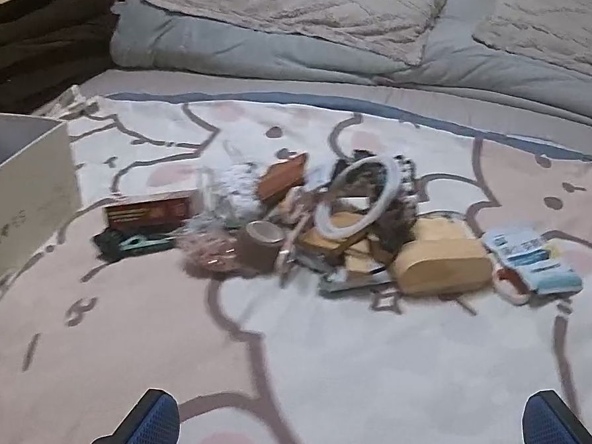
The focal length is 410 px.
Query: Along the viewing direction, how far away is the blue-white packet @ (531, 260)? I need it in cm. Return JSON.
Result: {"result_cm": 34.3}
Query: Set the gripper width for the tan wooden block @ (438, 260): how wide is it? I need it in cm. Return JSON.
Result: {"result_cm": 4.3}
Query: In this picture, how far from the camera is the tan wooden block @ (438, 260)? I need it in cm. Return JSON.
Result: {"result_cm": 30.6}
